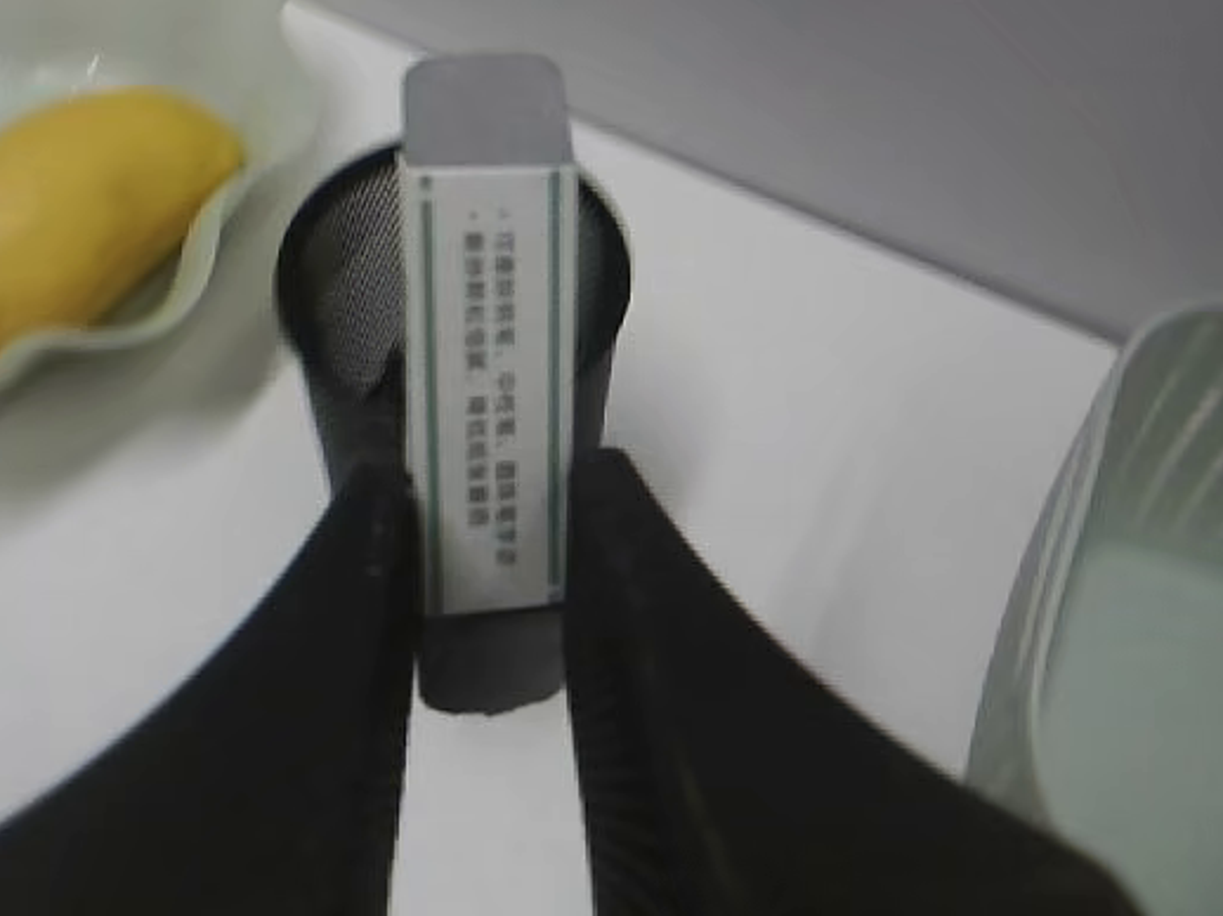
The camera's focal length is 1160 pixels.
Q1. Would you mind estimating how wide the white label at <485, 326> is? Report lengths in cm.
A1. 1.5 cm.

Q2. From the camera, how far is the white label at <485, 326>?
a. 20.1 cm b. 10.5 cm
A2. b.

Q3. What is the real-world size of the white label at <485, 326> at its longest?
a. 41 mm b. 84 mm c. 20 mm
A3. a.

